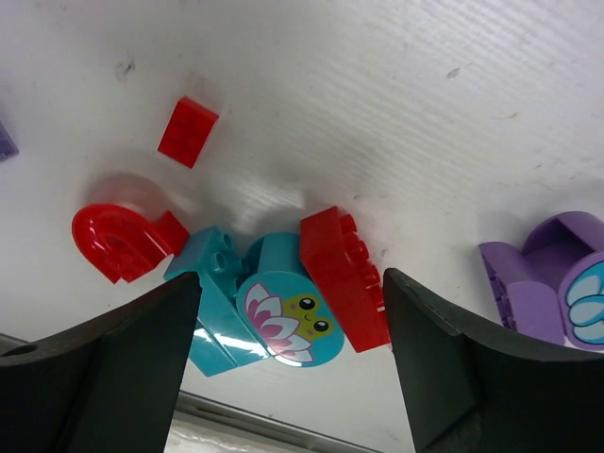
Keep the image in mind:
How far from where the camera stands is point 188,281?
13.6 centimetres

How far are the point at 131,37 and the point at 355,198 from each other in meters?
0.111

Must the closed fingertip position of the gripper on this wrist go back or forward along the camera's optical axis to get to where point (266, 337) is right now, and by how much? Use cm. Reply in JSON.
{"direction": "forward", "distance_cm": 2.4}

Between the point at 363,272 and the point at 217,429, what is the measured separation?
190 millimetres

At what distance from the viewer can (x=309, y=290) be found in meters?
0.160

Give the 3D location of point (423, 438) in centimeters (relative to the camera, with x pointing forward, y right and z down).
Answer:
(10.1, 3.3, 5.7)

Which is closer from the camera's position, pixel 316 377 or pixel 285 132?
pixel 285 132

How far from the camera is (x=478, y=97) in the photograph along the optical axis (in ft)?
0.491

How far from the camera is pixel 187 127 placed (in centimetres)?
14.8

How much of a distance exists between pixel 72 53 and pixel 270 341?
14.5cm

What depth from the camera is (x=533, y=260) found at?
0.179 m

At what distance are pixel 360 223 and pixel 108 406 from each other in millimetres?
129

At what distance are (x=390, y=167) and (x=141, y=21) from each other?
114 mm

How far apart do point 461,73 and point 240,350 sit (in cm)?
15.5

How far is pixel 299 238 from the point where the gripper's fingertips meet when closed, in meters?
0.036

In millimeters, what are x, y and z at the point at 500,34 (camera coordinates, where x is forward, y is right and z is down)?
(138, 73, -73)

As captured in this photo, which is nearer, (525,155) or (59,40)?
(59,40)

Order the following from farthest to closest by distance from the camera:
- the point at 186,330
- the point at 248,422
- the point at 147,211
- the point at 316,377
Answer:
the point at 248,422
the point at 316,377
the point at 147,211
the point at 186,330

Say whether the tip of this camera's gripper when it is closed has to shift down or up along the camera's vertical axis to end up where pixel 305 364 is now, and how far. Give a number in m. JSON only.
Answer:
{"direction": "down", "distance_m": 0.048}

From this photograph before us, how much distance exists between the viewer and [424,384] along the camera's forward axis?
98mm

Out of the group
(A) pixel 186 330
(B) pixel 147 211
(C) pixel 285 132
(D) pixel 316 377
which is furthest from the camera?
(D) pixel 316 377

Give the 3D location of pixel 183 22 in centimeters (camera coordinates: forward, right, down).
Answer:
(13.6, -4.4, -7.6)

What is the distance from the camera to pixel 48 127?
0.156 meters

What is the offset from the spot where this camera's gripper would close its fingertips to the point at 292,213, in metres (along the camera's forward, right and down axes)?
(0.029, 0.000, -0.027)

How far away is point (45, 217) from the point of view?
17.9 centimetres

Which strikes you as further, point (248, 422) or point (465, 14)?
point (248, 422)

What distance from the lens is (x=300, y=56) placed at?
5.59 inches
